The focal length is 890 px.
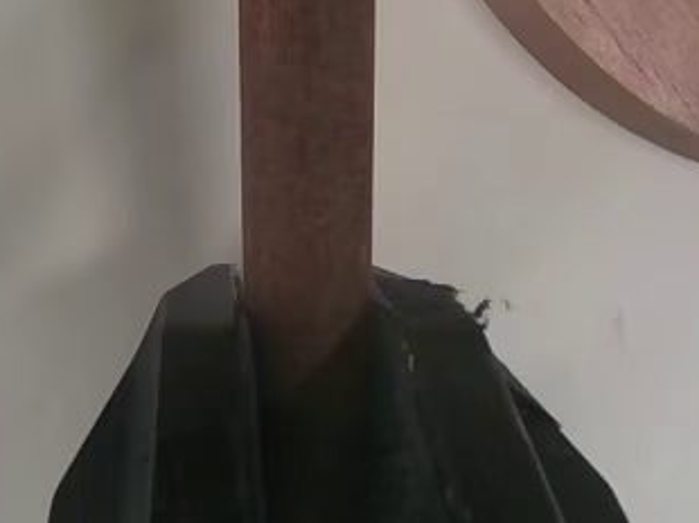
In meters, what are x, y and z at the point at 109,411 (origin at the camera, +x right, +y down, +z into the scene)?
(-0.020, 0.012, 0.072)

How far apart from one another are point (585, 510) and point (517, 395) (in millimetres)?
11

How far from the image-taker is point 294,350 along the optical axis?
0.275 ft

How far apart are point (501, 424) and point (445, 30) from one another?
7.1 centimetres

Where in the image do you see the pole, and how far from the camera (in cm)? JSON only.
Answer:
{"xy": [305, 7], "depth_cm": 7.8}

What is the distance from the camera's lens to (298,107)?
0.261ft

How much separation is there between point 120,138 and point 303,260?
0.046 meters

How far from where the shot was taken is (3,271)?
114 millimetres

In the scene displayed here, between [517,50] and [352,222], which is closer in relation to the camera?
[352,222]

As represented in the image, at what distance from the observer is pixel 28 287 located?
11.5 cm

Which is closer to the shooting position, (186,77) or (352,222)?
(352,222)

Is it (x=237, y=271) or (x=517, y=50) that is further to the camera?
(x=517, y=50)

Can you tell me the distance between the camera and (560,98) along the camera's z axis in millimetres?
131

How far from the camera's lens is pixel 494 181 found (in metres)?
0.130

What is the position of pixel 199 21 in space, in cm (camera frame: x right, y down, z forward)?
(-2.0, -3.3, 11.9)

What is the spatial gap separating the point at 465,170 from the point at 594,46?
0.078 feet

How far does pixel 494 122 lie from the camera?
12.9 centimetres

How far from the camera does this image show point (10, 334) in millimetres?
115
